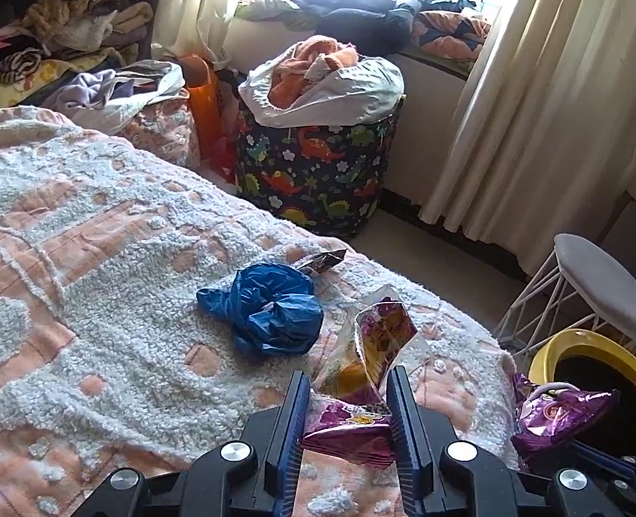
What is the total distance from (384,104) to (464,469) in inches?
42.07

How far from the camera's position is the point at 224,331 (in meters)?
0.231

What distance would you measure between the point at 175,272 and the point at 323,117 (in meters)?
0.823

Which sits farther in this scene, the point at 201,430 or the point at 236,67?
the point at 236,67

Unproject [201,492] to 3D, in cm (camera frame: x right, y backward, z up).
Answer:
(-2.5, -6.2, -4.7)

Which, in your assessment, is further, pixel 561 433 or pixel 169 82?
pixel 169 82

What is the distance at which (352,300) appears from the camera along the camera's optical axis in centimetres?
28.8

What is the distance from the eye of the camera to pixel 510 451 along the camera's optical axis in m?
0.214

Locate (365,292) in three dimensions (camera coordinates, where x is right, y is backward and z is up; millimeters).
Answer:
(38, -297, -27)

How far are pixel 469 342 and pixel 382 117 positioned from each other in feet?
2.873

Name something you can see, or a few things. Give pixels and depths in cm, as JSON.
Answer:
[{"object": "crumpled blue plastic bag", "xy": [264, 310], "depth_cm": 23.4}, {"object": "yellow-and-purple snack wrapper", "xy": [380, 346], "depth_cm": 14.3}, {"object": "bed", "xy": [44, 273], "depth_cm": 21.4}, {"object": "dinosaur-print laundry basket", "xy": [317, 166], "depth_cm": 106.8}]

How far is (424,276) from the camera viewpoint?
1.234 m

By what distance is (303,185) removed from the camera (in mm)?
1124

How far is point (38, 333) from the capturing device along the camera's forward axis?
18.1 centimetres

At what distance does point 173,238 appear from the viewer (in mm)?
272

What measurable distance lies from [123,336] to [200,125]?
139.0 centimetres

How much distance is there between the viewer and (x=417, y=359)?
25.4 cm

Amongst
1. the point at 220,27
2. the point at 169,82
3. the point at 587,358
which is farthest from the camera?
the point at 220,27
